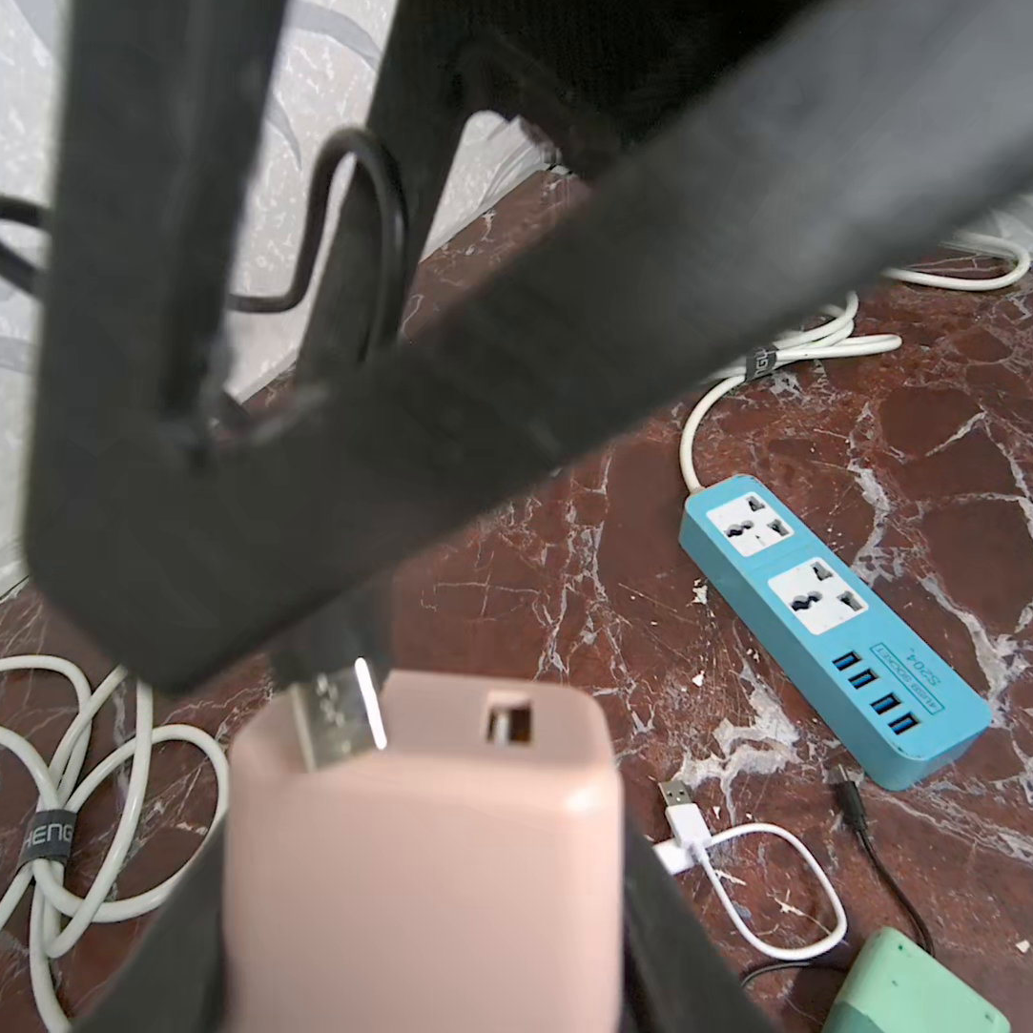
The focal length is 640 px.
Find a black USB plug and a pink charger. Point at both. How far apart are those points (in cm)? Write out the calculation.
Black USB plug: pixel (335, 715), depth ≈ 6.1 cm
Pink charger: pixel (430, 878), depth ≈ 5.9 cm
Offset in the image plane ≈ 1.6 cm
Depth offset = 6.1 - 5.9 = 0.2 cm
Distance = √(offset in the image plane² + depth offset²) = √(1.6² + 0.2²) = 1.6 cm
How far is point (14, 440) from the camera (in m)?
0.483
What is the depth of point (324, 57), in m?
0.570
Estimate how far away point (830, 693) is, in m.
0.306
